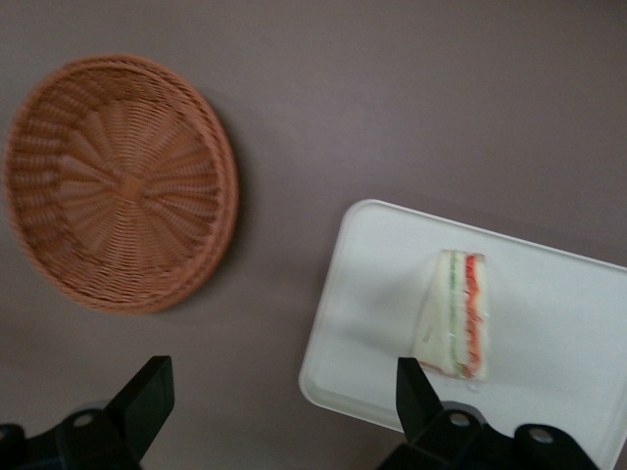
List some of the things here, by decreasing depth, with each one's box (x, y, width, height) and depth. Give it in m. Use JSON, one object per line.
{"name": "brown wicker basket", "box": [5, 55, 233, 258], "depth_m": 0.469}
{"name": "white plastic tray", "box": [300, 200, 327, 269], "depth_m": 0.438}
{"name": "wrapped sandwich", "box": [412, 251, 77, 129], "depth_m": 0.377}

